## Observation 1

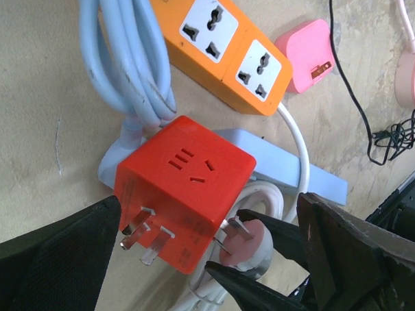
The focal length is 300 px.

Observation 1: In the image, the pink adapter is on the right.
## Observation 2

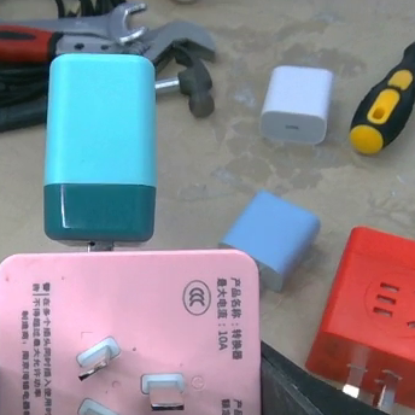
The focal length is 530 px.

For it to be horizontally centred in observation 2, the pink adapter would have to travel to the right.
